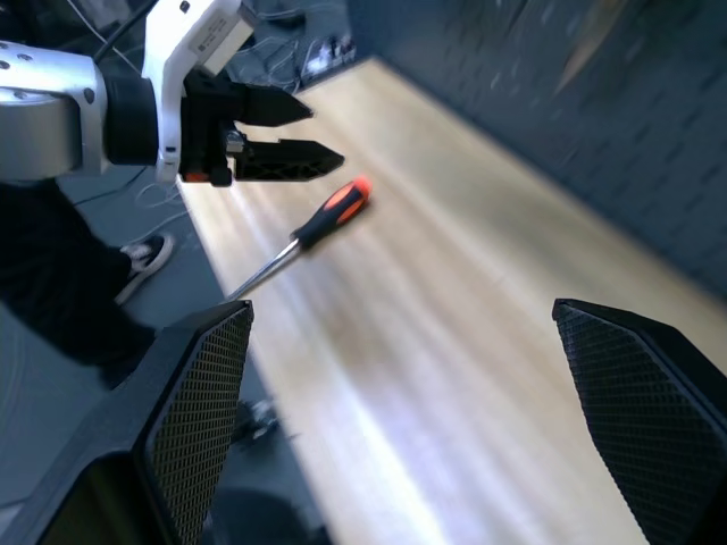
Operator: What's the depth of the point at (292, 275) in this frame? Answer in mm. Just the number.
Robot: 393
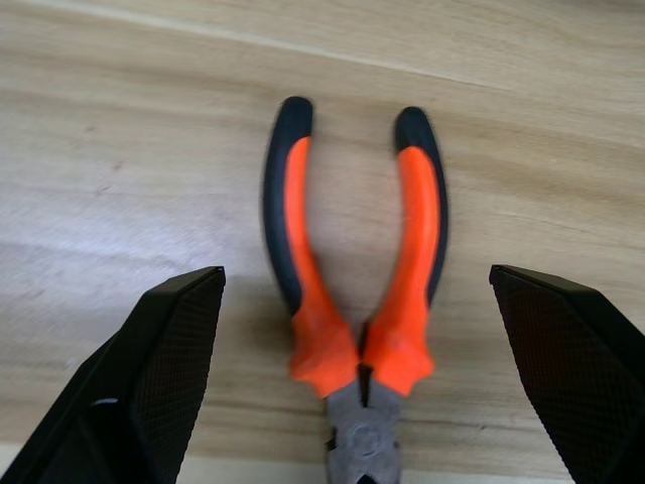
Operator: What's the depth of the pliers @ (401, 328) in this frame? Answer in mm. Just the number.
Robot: 130
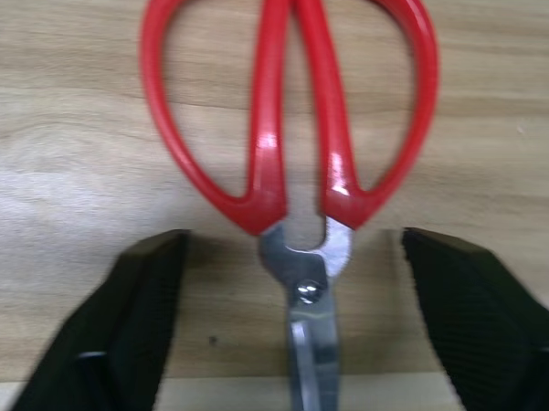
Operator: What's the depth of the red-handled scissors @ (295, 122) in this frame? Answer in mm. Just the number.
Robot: 109
